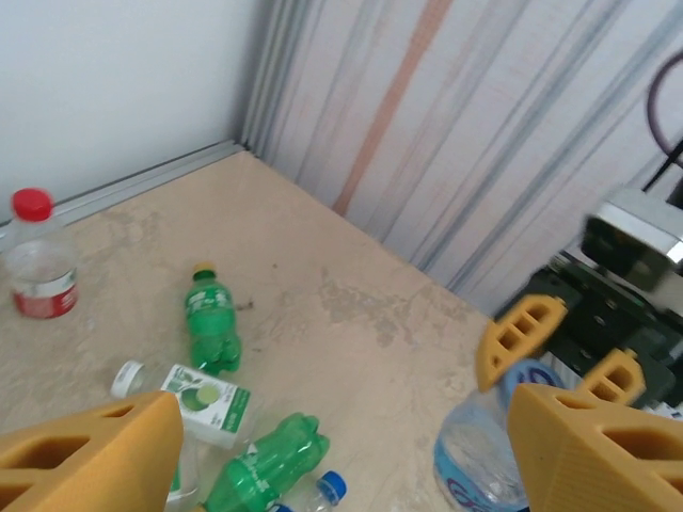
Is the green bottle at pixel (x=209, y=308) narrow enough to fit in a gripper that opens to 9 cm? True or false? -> True
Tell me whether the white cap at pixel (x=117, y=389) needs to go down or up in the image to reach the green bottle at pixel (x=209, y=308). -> Up
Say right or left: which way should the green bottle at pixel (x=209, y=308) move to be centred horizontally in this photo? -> Right
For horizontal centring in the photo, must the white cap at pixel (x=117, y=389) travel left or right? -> Right
